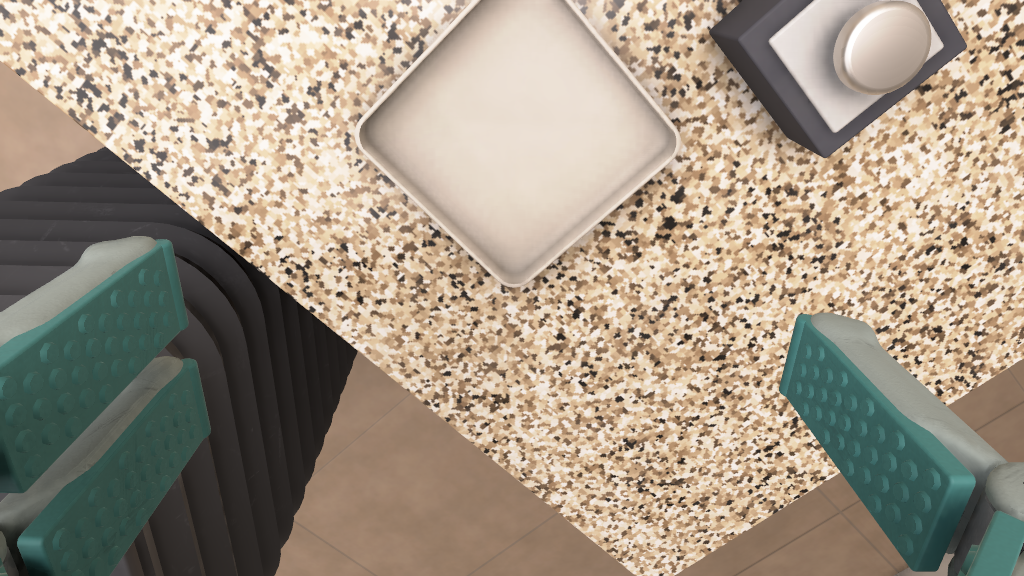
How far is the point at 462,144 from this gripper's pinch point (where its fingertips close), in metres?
0.306

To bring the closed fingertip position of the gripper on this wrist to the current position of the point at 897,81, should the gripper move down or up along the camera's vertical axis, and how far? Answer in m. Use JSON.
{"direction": "up", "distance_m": 0.115}

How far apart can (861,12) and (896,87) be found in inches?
1.65

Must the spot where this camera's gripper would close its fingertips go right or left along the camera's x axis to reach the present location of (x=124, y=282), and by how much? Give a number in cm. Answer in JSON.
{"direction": "left", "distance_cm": 6.0}

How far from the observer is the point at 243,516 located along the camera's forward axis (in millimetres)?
547

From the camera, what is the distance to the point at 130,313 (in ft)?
0.356

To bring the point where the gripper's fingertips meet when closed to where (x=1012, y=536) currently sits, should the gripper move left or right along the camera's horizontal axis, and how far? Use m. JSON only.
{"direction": "right", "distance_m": 0.064}

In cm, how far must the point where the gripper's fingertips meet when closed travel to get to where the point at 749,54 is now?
28.9

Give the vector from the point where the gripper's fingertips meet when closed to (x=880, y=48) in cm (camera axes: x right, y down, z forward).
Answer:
(18.4, -12.9, 18.4)

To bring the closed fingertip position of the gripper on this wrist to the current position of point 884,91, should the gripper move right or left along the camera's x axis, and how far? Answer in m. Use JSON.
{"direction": "right", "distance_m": 0.191}

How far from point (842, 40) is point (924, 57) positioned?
0.135ft

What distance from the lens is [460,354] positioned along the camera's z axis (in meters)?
0.491

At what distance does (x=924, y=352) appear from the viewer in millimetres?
499

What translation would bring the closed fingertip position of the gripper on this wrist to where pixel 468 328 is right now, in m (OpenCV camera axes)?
(-0.029, 0.018, 0.349)

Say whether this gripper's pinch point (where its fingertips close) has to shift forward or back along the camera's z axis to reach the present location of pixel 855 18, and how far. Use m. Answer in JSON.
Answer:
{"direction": "forward", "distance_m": 0.183}

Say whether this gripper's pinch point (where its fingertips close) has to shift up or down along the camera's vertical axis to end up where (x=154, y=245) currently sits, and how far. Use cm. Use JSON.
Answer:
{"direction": "up", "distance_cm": 2.0}

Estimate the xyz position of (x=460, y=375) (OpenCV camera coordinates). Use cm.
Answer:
(-4.0, 6.7, 49.9)

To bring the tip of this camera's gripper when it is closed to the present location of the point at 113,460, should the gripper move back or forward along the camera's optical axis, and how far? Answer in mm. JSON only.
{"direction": "back", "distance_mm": 27}

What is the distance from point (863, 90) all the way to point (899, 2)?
0.135ft

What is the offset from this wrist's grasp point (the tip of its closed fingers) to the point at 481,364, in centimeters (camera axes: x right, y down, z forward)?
(-2.0, 4.7, 36.3)
